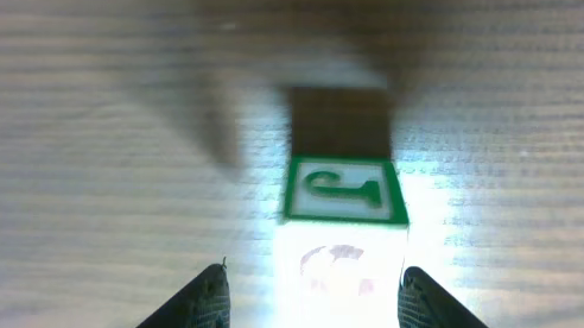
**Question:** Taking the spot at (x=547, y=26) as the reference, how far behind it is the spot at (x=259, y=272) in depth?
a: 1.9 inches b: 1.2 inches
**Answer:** a

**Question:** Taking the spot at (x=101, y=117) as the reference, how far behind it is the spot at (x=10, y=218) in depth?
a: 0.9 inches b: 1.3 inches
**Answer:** a

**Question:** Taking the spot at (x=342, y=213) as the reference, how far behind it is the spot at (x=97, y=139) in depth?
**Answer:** 1.0 inches.

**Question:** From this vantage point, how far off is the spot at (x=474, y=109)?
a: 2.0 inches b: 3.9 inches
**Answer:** b

